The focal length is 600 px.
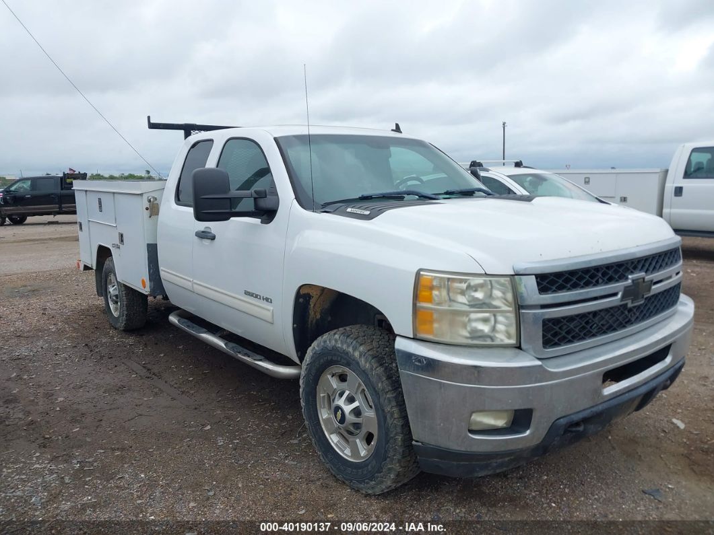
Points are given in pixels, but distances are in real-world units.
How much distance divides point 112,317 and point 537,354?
514 centimetres

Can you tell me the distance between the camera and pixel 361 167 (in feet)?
13.1

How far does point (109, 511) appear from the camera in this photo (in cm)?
304

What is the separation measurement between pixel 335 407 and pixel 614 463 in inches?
65.6

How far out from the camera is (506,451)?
2.62 m

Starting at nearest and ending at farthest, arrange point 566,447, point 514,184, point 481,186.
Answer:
point 566,447 < point 481,186 < point 514,184

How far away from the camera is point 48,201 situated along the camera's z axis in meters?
22.3

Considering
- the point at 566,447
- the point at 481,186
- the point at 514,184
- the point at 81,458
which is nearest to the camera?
the point at 566,447

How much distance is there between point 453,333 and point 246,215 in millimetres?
1653

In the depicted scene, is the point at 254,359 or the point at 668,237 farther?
the point at 254,359

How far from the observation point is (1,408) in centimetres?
440

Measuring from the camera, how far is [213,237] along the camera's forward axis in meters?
4.18

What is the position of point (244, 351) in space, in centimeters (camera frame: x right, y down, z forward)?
(-75, 56, 402)

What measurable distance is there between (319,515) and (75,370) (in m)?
3.22

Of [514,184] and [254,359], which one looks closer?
[254,359]

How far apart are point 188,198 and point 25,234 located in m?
16.6

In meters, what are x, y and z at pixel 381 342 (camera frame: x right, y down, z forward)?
(0.12, 0.37, 2.95)

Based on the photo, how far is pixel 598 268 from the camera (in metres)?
2.72

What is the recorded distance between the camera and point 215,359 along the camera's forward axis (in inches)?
215

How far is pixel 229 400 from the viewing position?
4.49m

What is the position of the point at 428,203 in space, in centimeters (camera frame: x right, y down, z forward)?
(42, -37, 350)

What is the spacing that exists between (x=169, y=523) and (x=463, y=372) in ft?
5.40

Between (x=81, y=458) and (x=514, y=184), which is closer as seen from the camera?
(x=81, y=458)
